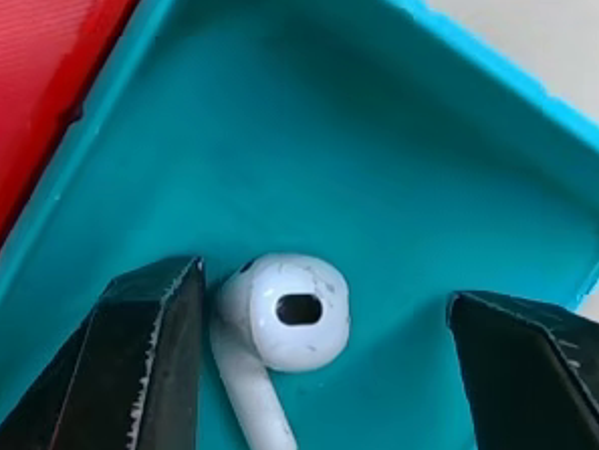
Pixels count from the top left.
Tell me how far into the scene pixel column 523, row 107 sits, measured from the camera. -> 2.9 inches
Between pixel column 444, row 188 and pixel column 523, row 107, what's the distance? -> 1.3 inches
how about pixel column 234, row 325, is it farther than 5.3 inches from the camera
Write 1 for yes and 0 for no. -> 0
